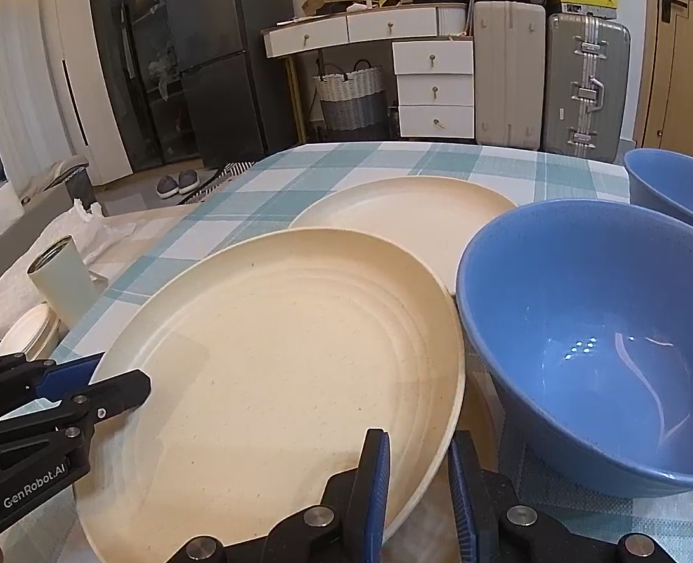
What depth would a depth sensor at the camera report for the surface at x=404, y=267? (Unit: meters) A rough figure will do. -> 0.18m
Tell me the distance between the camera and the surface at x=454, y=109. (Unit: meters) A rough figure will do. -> 1.80m
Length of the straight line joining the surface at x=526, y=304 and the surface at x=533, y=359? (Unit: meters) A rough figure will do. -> 0.03m
